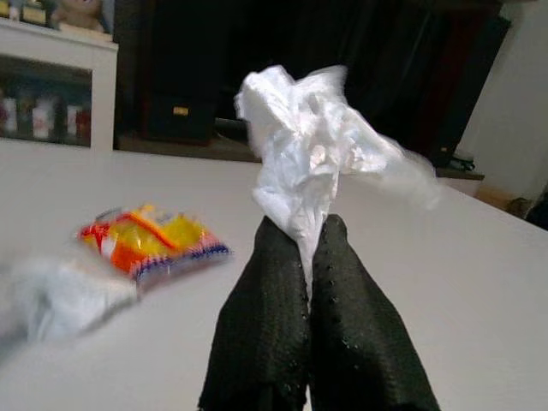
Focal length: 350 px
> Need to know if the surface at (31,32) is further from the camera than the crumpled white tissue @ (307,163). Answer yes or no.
Yes
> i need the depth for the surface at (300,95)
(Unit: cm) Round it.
11 cm
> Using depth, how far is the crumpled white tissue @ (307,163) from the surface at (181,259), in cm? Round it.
21 cm
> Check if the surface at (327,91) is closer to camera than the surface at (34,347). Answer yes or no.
Yes
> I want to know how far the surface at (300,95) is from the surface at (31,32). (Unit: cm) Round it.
97 cm
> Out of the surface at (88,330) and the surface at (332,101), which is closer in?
The surface at (332,101)
